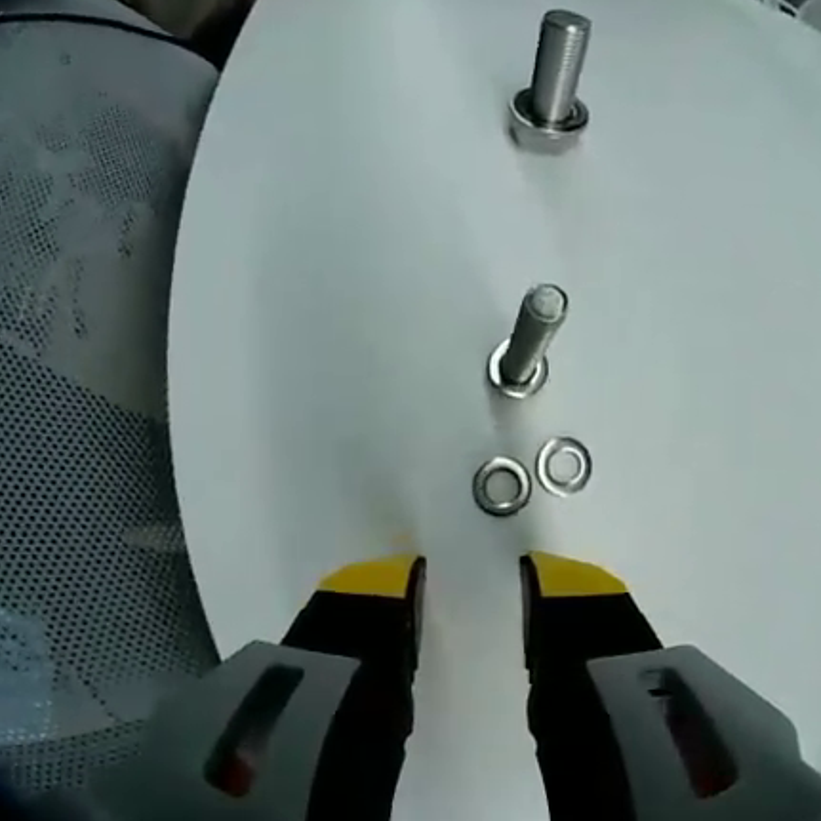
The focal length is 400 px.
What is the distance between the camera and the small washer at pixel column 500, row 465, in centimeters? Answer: 13.0 centimeters
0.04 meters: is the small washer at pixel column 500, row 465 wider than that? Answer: nope
